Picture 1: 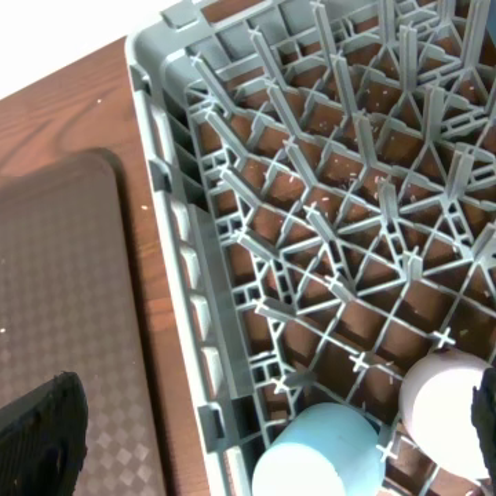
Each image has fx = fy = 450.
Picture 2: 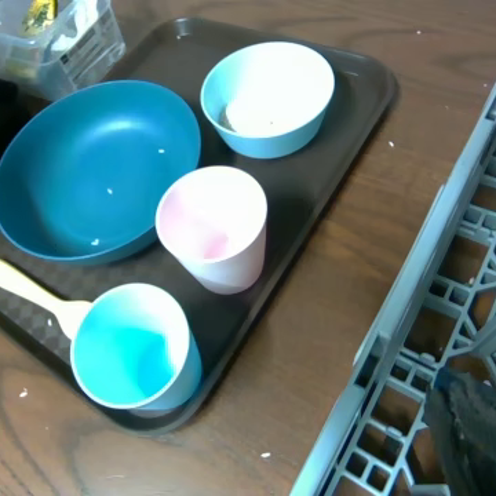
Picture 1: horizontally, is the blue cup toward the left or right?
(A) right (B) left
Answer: (A)
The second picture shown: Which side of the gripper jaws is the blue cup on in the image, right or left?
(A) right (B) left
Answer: (B)
